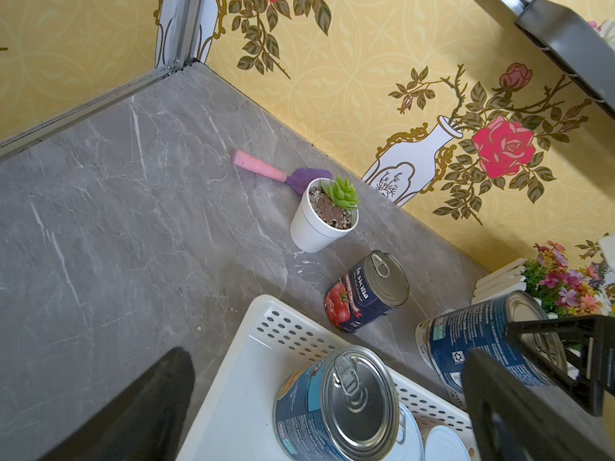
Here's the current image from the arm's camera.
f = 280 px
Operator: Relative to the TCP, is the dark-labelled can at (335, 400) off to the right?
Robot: Yep.
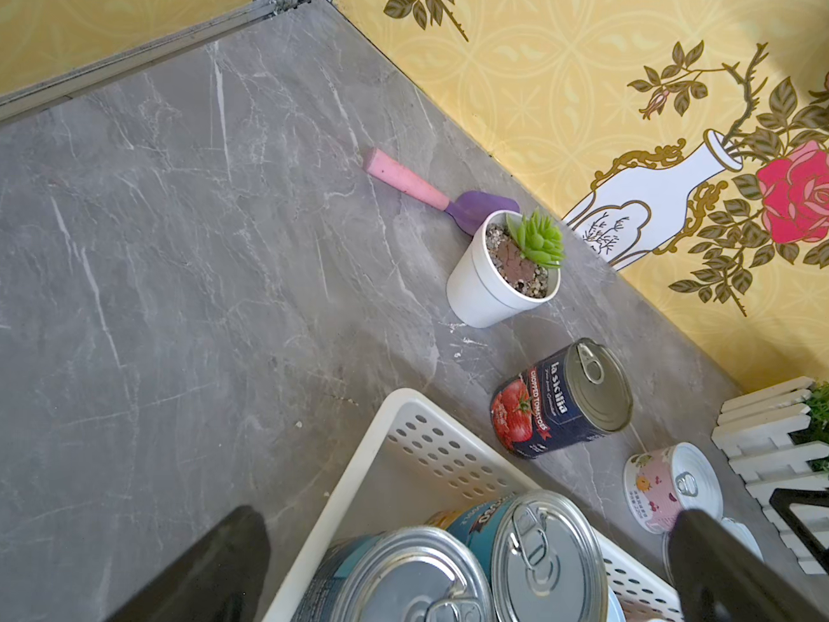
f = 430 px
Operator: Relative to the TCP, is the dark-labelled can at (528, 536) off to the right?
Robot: Yep.
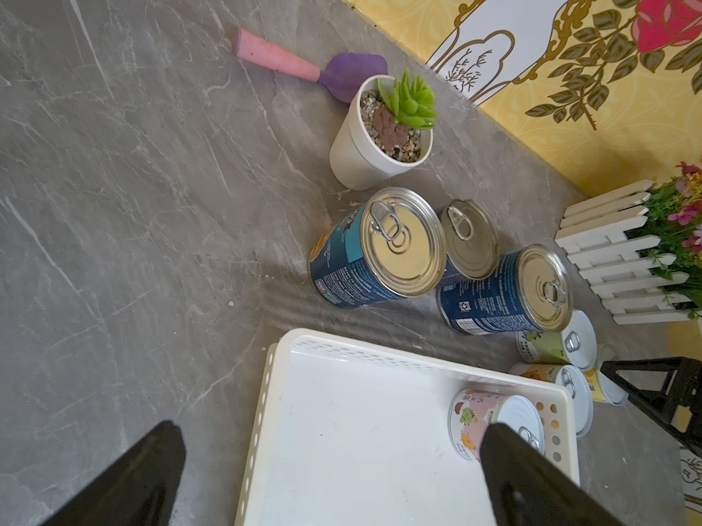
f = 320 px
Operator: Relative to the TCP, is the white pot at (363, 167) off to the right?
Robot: Yep.
